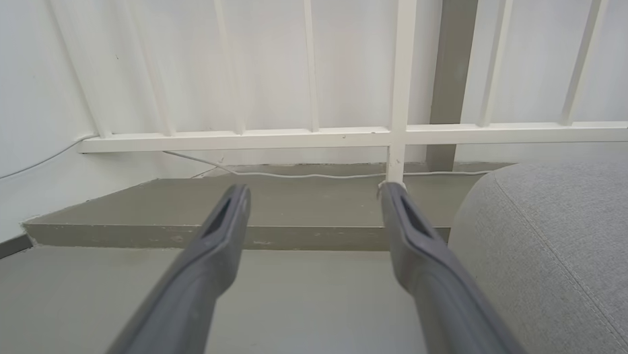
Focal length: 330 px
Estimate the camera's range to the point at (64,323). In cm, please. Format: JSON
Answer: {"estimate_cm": 66.6}
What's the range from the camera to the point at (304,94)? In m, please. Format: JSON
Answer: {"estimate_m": 1.003}
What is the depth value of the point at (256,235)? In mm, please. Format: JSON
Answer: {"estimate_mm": 807}
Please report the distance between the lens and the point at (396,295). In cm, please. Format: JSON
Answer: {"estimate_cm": 68.9}
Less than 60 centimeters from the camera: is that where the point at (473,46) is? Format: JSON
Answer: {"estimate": false}
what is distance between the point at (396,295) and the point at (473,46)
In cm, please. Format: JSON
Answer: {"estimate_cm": 66.9}
